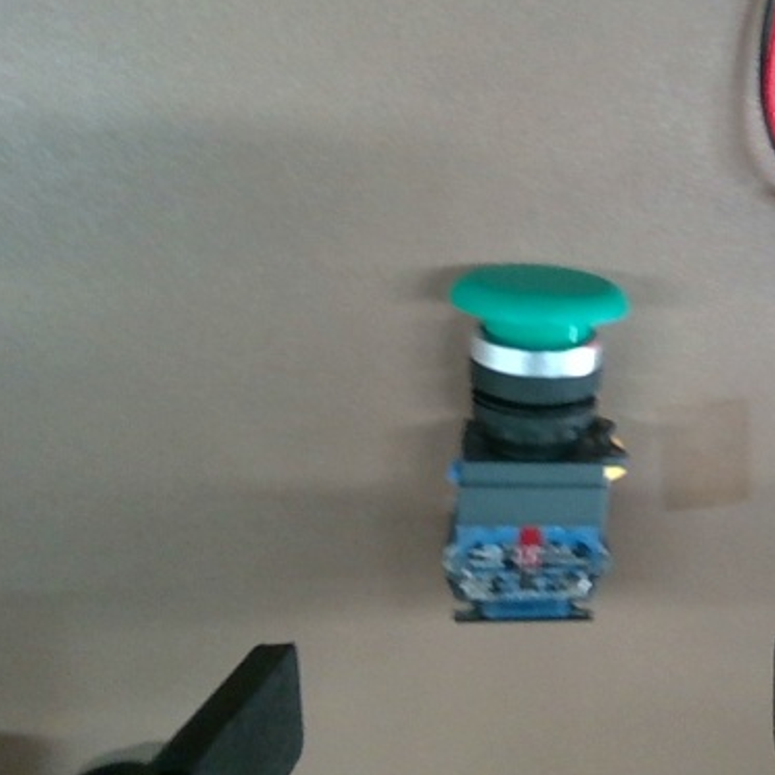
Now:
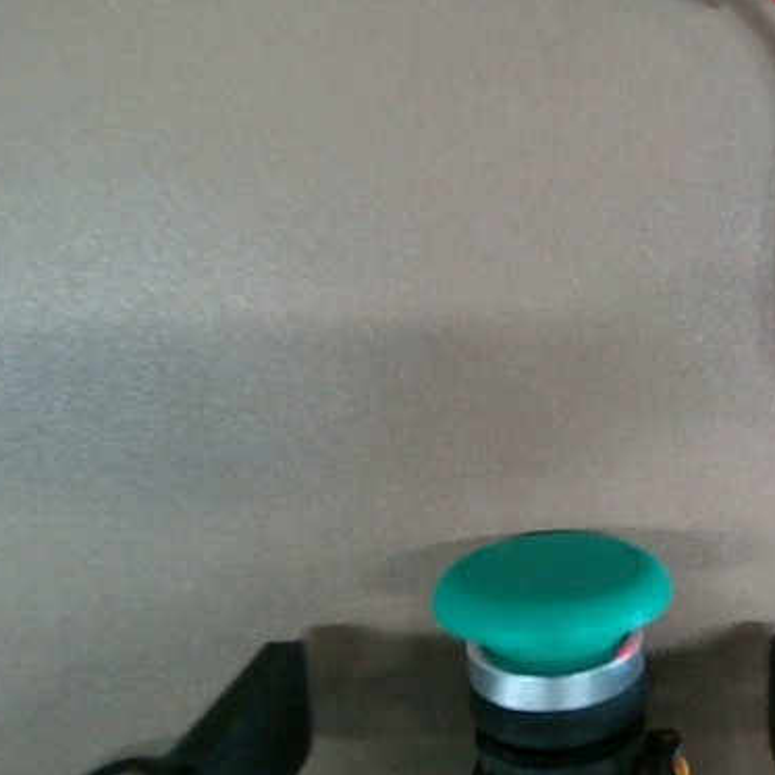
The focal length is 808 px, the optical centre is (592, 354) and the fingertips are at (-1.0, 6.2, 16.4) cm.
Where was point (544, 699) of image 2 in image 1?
[529, 367]
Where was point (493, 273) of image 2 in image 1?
[505, 51]
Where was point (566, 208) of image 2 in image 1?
[572, 3]
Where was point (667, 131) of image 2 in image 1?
out of view
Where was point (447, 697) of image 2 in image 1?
[444, 379]
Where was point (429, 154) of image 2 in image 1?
out of view
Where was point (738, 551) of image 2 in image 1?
[672, 295]
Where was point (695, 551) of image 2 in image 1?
[640, 292]
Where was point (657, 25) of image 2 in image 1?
out of view
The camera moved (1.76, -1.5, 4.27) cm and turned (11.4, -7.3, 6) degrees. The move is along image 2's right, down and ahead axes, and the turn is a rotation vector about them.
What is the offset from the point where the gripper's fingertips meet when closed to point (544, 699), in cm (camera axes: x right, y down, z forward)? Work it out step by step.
Same point in image 1: (529, 367)
Lens distortion: small
Corrected for the turn = (529, 367) rotated by (-11.4, 7.3, -6) degrees = (642, 532)
Shift in y = 532 - 699 = -167 px
Pixels from centre = 532 - 354 = 178 px
Depth = (focal length · move down - pixels from centre · move ahead) / shift = (808 · (-1.5) - 178 · 4.27) / (-167) = (-1212 - 760.06) / (-167) = -1972.06 / (-167) = 11.8 cm
Right of the camera = (x - centre x) · depth / focal length = (544 - 592) · 11.8 / 808 = -0.7 cm
Down from the camera = (y - centre y) · depth / focal length = (699 - 354) · 11.8 / 808 = 5.0 cm
From the fingertips = (right, down, depth) - fingertips = (-0.7, 5.0, 11.8) - (-1.0, 6.2, 16.4) = (0.3, -1.2, -4.6) cm
Would the fingertips close on that exact spot? maybe
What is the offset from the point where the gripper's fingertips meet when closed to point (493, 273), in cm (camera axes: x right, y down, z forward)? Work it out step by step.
Same point in image 1: (505, 51)
Lens distortion: small
Corrected for the turn = (505, 51) rotated by (-11.4, 7.3, -6) degrees = (589, 230)
Shift in x = 589 - 493 = 96 px
Pixels from centre = 589 - 592 = -3 px
Depth = (focal length · move right - pixels from centre · move ahead) / shift = (808 · 1.76 - (-3) · 4.27) / 96 = (1422.08 - (-12.81)) / 96 = 1434.89 / 96 = 14.9 cm
Right of the camera = (x - centre x) · depth / focal length = (493 - 592) · 14.9 / 808 = -1.8 cm
Down from the camera = (y - centre y) · depth / focal length = (273 - 354) · 14.9 / 808 = -1.5 cm
From the fingertips = (right, down, depth) - fingertips = (-1.8, -1.5, 14.9) - (-1.0, 6.2, 16.4) = (-0.8, -7.7, -1.5) cm
Would the fingertips close on that exact spot? no
